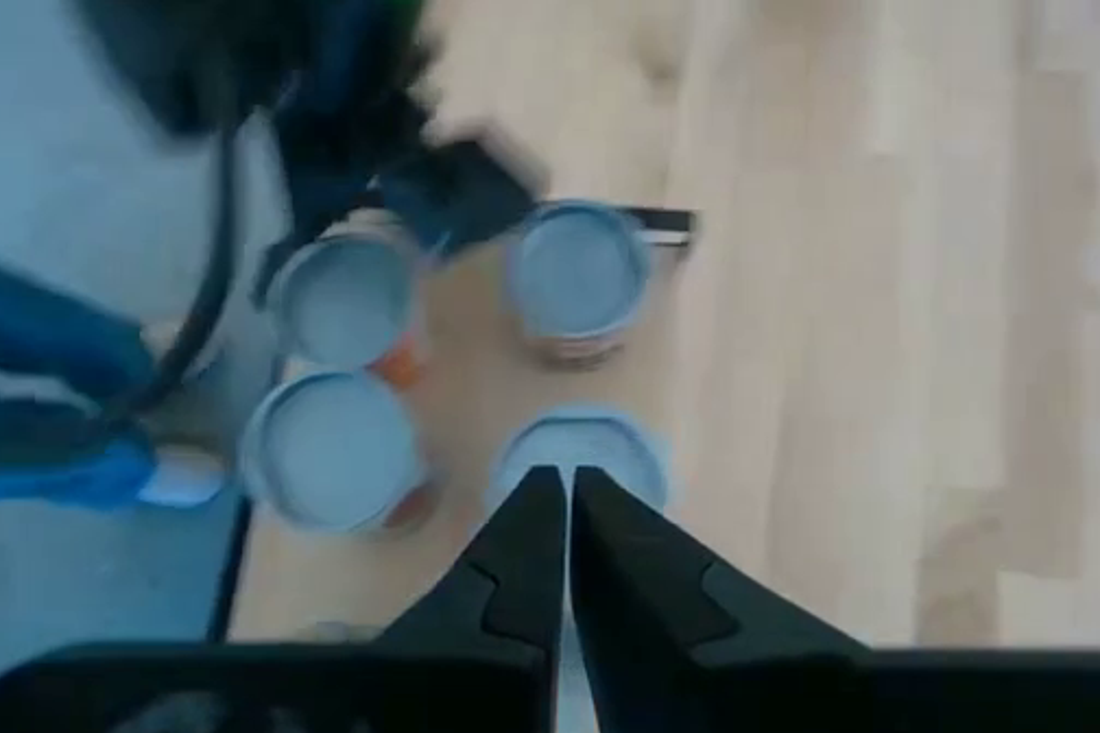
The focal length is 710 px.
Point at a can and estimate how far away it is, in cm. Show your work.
Location: (579, 254)
Opposite edges: (537, 355), (610, 208)
Size in the image = √((610 - 537)² + (355 - 208)²) = 164 px
Actual size ≈ 7.2 cm
Depth = focal length × actual size / size in the image = 710 × 7.2 / 164 = 31.2 cm
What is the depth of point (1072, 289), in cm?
47.8
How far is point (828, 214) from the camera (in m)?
0.511
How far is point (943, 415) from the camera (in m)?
0.467
